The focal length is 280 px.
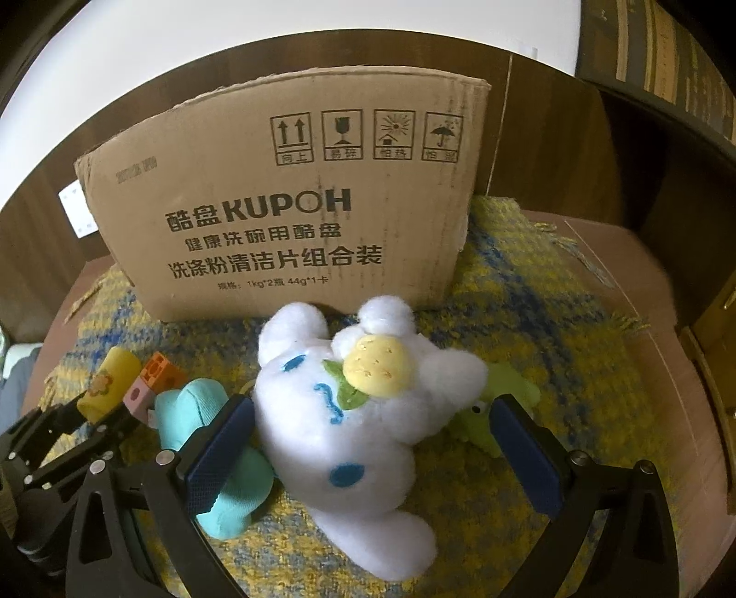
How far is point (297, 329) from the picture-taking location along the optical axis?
5.76 inches

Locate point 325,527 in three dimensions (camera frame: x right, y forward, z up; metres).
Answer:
(-0.018, 0.089, -0.084)

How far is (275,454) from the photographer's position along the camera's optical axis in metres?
0.093

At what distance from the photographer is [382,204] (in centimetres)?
12.8

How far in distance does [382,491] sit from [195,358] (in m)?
0.152

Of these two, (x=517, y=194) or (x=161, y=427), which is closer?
(x=161, y=427)

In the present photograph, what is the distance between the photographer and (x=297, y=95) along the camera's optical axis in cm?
8.4

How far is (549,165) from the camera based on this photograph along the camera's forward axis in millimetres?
276

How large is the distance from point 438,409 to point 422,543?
0.185 feet

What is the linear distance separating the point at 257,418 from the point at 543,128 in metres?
0.389

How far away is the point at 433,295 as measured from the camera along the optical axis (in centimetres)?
18.2

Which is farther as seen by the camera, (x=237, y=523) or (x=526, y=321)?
(x=526, y=321)

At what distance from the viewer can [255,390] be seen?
110 millimetres

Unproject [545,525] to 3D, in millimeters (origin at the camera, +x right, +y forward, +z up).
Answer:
(94, 100, -113)

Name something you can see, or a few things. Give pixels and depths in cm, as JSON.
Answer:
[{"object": "white bunny", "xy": [354, 414], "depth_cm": 9.3}, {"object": "green toy", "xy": [512, 380], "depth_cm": 13.5}]

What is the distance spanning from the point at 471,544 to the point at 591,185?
0.457 m

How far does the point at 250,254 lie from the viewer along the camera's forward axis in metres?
0.145

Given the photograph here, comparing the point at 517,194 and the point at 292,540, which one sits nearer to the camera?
the point at 292,540
